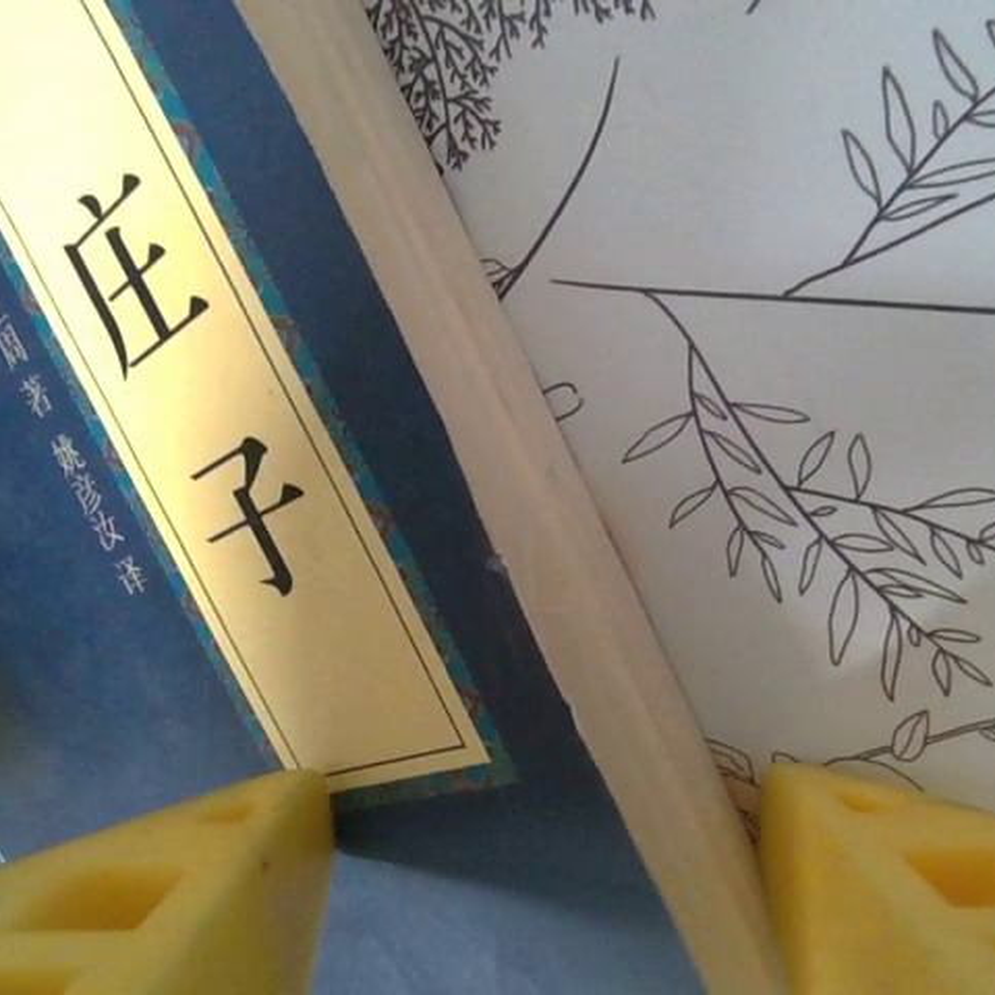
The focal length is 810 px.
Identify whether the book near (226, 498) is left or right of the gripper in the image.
left
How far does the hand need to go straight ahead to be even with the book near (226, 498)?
1.7 cm
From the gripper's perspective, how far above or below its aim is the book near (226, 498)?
up by 3.1 cm
